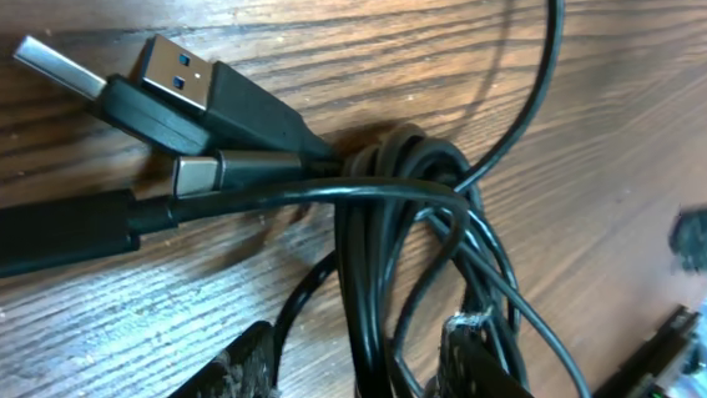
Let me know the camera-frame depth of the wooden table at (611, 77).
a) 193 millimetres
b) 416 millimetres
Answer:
a
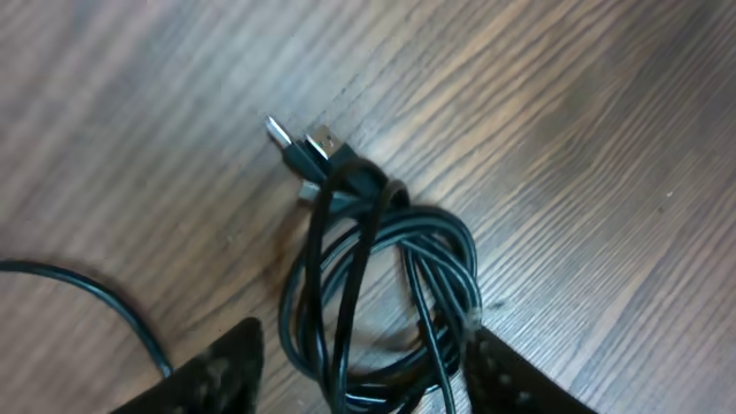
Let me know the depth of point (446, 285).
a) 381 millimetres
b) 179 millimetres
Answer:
b
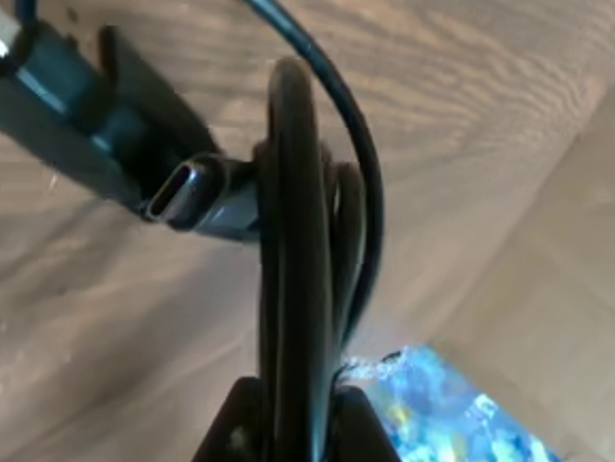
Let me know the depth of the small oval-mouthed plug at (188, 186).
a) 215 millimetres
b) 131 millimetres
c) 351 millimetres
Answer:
b
